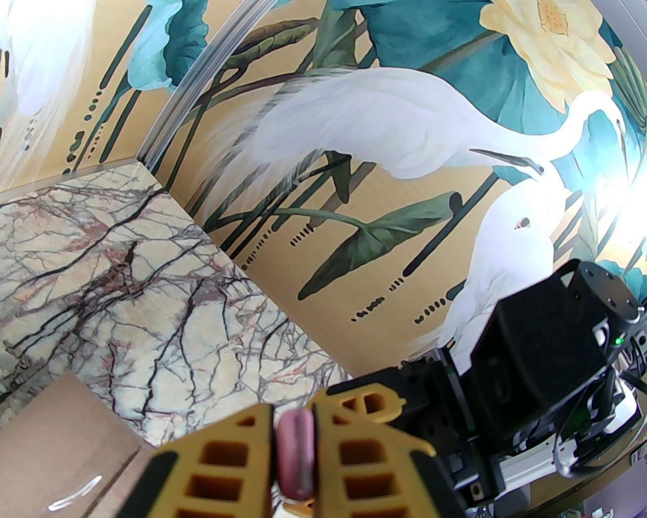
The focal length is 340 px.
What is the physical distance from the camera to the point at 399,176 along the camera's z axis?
537mm

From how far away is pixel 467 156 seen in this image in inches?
19.19

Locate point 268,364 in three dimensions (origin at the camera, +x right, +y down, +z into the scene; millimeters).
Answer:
(-39, 182, 509)

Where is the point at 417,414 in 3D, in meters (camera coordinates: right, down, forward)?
(0.063, 0.084, 0.147)

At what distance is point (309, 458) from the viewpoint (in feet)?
0.20

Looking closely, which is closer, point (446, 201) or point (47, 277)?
point (47, 277)

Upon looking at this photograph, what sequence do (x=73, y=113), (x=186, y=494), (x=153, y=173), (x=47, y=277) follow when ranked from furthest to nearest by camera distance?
(x=153, y=173)
(x=73, y=113)
(x=47, y=277)
(x=186, y=494)

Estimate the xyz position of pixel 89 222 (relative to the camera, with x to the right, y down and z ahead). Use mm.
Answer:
(-306, -40, 435)

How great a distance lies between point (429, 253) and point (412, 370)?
442 mm

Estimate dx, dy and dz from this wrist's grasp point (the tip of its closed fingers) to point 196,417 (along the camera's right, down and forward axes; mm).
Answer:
(-113, 161, 272)

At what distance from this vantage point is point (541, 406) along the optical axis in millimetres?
66

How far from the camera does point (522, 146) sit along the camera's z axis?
44.6 cm

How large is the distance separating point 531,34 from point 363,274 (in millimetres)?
566

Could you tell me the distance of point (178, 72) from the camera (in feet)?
1.72

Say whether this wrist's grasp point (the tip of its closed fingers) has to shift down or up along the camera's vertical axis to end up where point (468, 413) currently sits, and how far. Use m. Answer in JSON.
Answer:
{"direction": "down", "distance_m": 0.031}

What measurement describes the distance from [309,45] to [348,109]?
13.6 centimetres

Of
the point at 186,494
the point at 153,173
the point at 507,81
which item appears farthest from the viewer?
the point at 153,173

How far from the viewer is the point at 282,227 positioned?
63.2 cm

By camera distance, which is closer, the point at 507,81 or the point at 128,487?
the point at 128,487

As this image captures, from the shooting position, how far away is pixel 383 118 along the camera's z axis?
51.2 cm

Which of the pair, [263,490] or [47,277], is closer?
[263,490]

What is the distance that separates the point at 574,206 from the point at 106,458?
0.71 metres

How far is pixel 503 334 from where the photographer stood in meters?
0.09

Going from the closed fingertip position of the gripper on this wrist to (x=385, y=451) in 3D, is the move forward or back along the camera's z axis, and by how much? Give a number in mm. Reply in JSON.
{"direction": "back", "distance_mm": 31}

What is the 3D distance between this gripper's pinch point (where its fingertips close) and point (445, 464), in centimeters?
9.1

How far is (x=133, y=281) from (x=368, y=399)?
1.272 ft

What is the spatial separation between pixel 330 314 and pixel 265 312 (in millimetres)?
144
